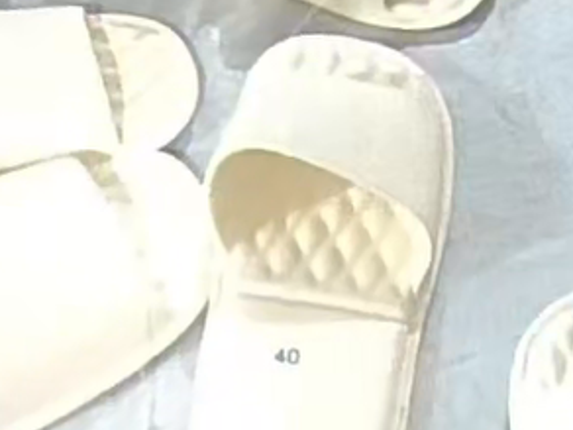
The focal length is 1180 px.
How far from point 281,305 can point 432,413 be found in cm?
7.3

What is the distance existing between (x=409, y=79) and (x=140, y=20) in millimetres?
142

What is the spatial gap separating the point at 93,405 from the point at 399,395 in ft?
0.397

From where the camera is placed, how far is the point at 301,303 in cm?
47.1

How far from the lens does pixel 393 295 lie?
476 millimetres

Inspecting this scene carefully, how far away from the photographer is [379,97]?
1.734 feet

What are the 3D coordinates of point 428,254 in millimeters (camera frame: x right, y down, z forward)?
(59, 16, 486)

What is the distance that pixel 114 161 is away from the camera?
0.528 meters

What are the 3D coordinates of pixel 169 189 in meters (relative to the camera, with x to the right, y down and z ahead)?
(-0.051, -0.011, 0.524)

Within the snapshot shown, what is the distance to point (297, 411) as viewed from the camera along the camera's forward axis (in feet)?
1.463

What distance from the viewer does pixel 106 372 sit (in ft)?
1.547

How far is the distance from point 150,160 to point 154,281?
67mm

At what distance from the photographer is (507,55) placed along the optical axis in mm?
564

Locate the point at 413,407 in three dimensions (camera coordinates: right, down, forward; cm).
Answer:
(4.9, 7.4, 45.4)

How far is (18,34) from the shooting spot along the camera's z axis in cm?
53.2

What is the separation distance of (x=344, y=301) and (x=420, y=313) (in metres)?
0.031

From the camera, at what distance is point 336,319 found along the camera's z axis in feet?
1.533
